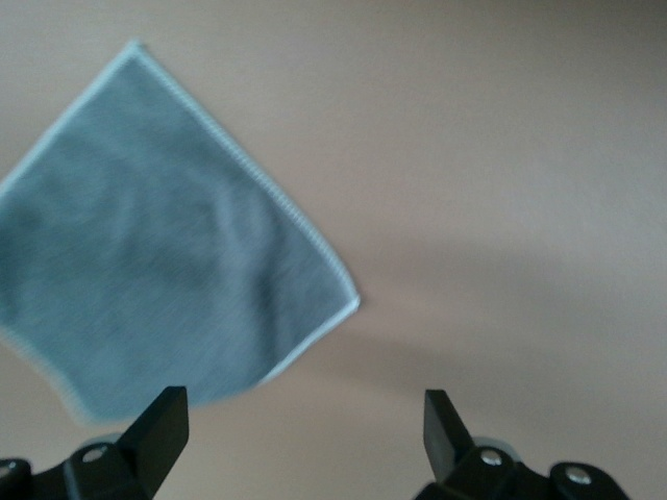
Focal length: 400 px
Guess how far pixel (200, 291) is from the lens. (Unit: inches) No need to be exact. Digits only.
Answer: 12
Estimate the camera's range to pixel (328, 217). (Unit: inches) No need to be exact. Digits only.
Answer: 11
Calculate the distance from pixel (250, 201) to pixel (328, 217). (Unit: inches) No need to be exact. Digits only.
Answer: 2
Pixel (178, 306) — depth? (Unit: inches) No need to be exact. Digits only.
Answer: 12
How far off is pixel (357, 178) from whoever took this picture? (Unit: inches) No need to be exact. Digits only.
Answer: 11
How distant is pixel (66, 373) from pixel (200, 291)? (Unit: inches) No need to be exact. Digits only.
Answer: 5
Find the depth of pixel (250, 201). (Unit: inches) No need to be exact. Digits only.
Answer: 11
